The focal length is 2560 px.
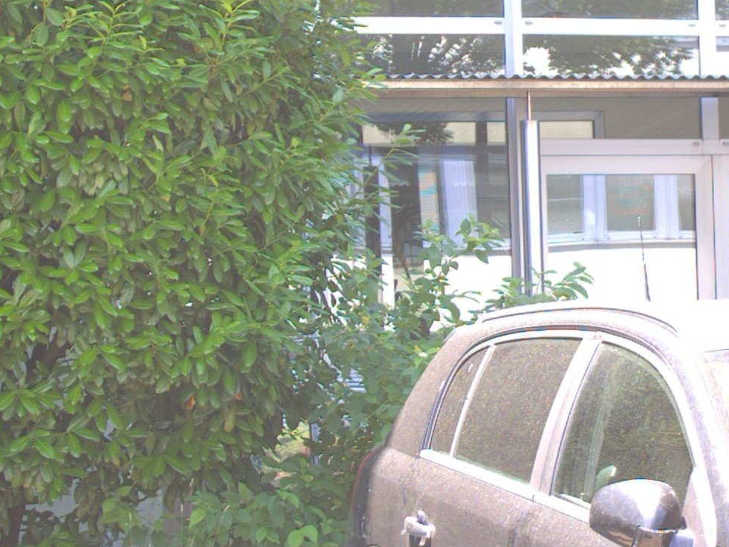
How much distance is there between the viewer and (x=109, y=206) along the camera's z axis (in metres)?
9.75

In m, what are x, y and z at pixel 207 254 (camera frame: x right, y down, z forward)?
(-0.61, -0.07, 10.03)

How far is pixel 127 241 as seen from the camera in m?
9.73

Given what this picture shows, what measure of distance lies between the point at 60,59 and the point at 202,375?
51.6 inches

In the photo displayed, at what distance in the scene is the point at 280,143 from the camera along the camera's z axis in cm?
1025

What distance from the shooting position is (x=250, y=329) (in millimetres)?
9954

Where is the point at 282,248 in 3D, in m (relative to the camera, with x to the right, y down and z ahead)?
(-0.34, -0.10, 10.49)

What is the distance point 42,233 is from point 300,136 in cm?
134

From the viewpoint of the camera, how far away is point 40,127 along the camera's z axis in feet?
31.5

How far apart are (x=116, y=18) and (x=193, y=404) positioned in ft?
5.38

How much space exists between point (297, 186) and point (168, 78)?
0.79m

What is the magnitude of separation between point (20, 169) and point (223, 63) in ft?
3.15

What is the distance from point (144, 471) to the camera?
10326mm

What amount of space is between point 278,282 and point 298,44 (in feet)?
3.24

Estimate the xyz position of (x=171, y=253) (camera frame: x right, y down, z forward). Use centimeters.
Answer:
(-75, -8, 992)

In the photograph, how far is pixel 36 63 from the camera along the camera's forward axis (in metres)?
9.64

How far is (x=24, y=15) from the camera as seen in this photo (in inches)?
382

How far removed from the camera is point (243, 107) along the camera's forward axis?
33.0 feet
